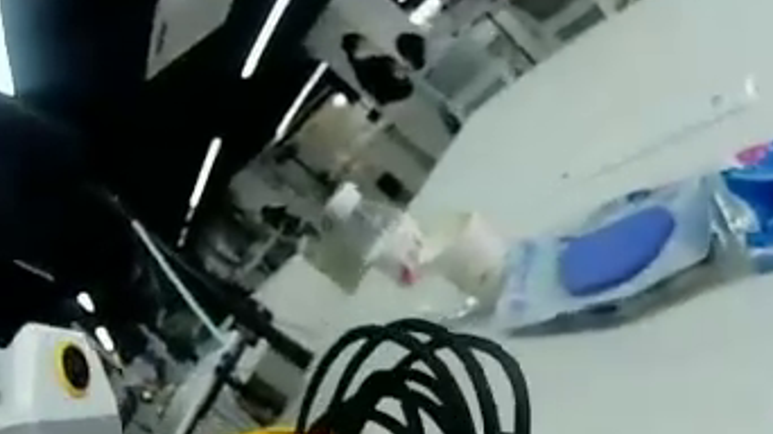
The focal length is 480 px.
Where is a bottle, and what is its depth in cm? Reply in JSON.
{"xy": [378, 229], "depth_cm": 45.8}
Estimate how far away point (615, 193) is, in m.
0.423
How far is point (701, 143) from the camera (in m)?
0.357
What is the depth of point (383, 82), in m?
3.595
